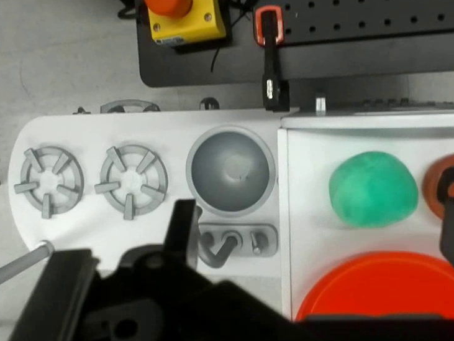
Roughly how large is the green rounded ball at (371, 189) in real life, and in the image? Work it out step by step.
Physical size ≈ 6.5 cm
Endpoints: (332, 204), (412, 175)
Size in the image = sqrt((412 - 332)^2 + (204 - 175)^2) = 85 px
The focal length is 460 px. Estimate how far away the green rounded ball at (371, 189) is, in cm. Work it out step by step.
Distance from the camera = focal length * physical size / size in the image = 460 * 6.5 / 85 = 35.2 cm
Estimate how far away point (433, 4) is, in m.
0.458
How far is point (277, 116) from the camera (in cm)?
79.0
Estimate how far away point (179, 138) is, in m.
0.833
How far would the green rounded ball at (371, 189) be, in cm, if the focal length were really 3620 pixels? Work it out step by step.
Distance from the camera = focal length * physical size / size in the image = 3620 * 6.5 / 85 = 276.8 cm
